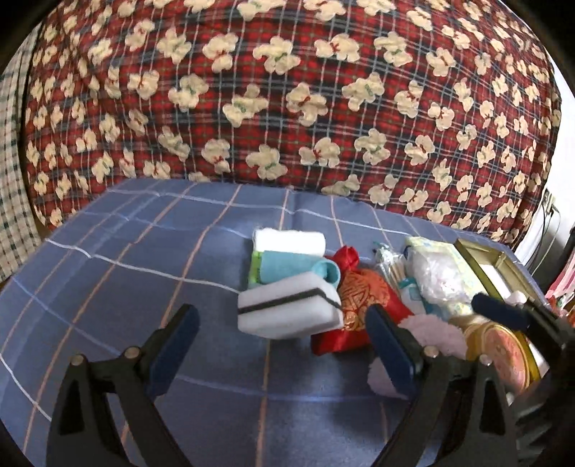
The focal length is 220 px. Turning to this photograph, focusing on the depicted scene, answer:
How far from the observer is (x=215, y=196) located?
0.358 meters

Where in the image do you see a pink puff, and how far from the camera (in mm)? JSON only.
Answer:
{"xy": [435, 338], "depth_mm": 99}

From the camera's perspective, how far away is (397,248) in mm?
318

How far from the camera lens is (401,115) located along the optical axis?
12.22 inches

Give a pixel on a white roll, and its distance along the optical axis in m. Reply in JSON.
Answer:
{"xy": [289, 238], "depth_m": 0.238}

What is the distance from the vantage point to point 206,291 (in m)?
0.193

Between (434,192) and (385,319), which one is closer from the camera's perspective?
(385,319)

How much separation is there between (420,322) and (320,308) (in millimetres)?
67

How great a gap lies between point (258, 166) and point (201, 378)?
0.362 m

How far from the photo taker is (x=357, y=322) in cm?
15.6

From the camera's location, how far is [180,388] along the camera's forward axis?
11.7 cm

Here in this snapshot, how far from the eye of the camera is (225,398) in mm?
118

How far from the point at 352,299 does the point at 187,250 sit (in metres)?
0.179

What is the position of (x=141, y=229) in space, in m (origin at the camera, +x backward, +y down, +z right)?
(-0.256, -0.022, -0.190)

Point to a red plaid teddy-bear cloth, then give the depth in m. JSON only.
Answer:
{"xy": [287, 89], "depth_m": 0.296}

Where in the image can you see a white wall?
[564,200]

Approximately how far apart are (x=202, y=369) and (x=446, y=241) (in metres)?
0.501

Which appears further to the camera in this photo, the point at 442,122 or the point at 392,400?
the point at 442,122

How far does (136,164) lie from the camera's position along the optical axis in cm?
40.1

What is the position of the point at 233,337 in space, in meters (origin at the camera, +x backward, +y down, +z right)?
(-0.160, 0.073, -0.038)

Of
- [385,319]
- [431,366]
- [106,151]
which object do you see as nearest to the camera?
[431,366]

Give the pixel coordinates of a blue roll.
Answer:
[298, 268]

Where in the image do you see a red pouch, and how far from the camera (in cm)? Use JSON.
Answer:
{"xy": [359, 298], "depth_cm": 16.4}
